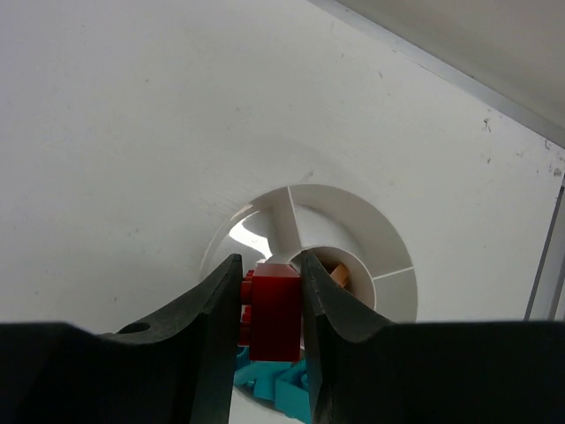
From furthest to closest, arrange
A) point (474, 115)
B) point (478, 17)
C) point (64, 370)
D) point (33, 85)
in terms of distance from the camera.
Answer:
point (474, 115)
point (478, 17)
point (33, 85)
point (64, 370)

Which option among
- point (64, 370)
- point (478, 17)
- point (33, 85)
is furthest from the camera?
point (478, 17)

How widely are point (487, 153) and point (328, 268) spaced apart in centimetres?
25.8

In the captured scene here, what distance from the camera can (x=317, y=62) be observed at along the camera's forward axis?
1.166ft

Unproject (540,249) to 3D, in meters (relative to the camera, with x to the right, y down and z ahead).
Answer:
(0.279, 0.038, 0.375)

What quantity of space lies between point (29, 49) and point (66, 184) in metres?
0.13

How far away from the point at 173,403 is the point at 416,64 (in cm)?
40.7

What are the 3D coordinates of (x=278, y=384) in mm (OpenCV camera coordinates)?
(-3, 100, 204)

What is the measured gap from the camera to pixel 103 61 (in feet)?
1.03

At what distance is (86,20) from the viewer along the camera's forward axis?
0.32 m

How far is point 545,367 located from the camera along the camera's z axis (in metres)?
0.03

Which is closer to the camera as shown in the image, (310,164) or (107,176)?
(107,176)

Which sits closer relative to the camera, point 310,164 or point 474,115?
point 310,164

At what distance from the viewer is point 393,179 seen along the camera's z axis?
352mm

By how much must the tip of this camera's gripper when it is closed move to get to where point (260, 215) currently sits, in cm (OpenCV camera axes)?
(-1.6, -1.8, 16.1)

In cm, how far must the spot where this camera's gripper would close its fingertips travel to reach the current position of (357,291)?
9.8

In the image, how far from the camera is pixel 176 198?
0.31m

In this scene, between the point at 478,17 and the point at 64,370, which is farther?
the point at 478,17

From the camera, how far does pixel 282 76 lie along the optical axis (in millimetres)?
346

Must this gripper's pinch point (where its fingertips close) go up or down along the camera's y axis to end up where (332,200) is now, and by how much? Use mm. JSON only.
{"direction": "up", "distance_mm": 29}

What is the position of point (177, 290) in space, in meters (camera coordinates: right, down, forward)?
(-0.091, 0.065, 0.298)

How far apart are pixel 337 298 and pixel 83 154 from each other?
0.953ft

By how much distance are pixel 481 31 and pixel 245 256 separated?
1.083ft

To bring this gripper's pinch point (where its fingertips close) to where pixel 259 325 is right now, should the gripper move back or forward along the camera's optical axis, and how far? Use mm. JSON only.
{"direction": "back", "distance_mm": 27}

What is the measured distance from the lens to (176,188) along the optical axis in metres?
0.31

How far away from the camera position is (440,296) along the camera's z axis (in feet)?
1.13

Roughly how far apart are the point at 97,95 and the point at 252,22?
0.17 meters
